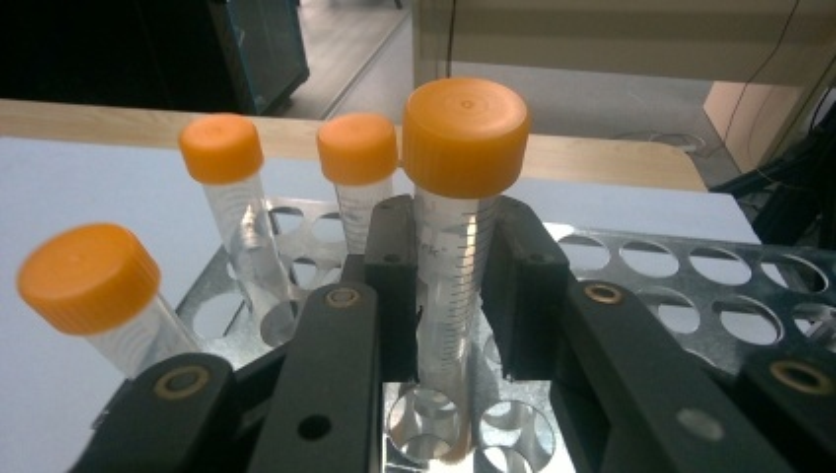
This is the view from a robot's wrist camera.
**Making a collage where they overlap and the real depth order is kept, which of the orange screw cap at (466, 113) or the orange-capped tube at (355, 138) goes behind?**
the orange-capped tube

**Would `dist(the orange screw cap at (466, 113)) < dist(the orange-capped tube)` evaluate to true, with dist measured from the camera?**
yes

